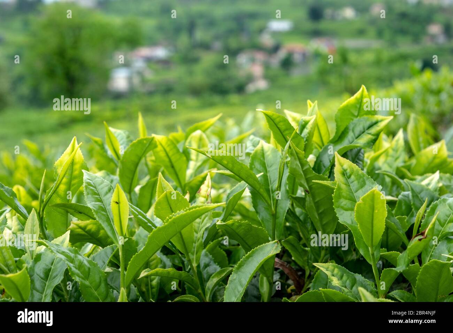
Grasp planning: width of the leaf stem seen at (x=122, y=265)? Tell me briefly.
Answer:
About 3 mm, judging by the image.
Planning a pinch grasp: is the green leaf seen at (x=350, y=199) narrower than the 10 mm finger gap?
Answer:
no
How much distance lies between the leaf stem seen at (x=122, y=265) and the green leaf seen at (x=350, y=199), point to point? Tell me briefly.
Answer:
157 mm
